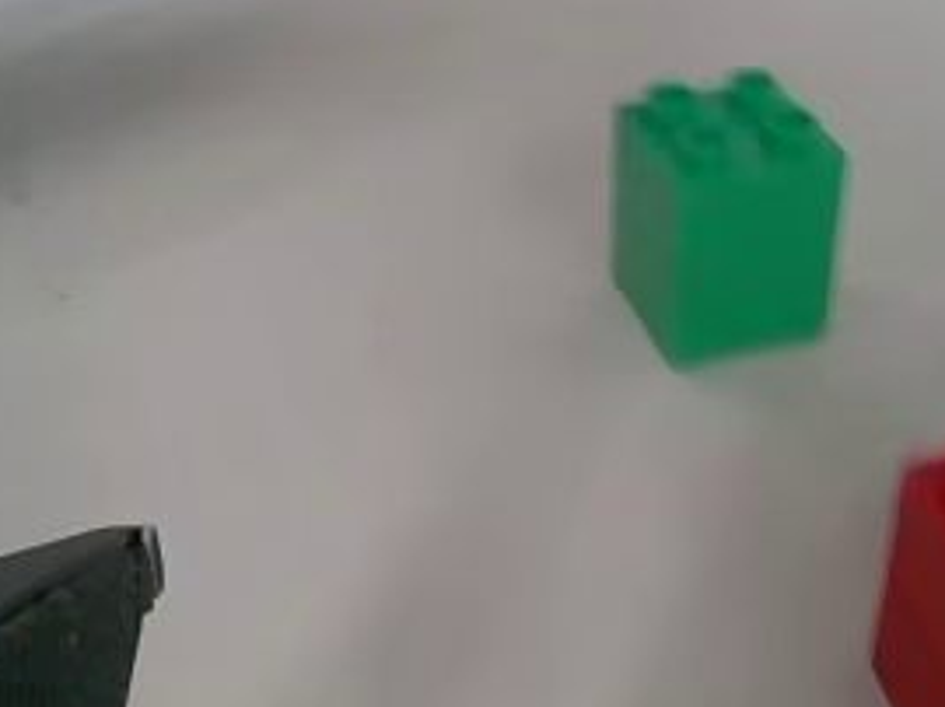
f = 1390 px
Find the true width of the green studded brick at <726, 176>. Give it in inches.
Roughly 1.6 in

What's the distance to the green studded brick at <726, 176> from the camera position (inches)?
Roughly 9.0 in

